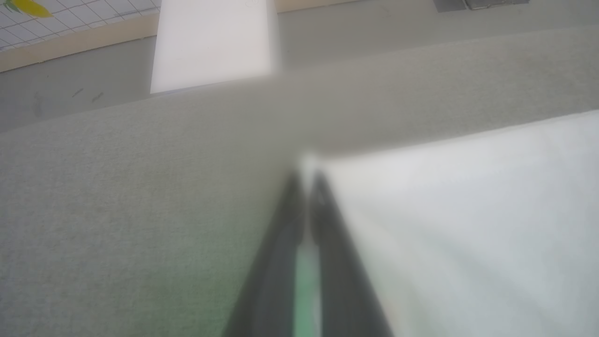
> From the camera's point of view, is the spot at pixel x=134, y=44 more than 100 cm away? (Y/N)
N.
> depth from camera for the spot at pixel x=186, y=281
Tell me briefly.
Approximately 10 cm.
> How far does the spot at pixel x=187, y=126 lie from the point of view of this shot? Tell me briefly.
About 13 cm.
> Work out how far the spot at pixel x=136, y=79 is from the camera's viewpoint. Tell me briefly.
58 cm, roughly.
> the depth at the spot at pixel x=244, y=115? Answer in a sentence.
That's 12 cm.
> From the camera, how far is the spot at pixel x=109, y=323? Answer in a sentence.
That's 10 cm.
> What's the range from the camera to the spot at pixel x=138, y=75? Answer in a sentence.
The depth is 58 cm.
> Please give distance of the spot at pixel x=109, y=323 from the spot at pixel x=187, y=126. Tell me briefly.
approx 10 cm
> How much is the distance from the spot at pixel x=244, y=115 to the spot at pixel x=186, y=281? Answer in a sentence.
That's roughly 8 cm.
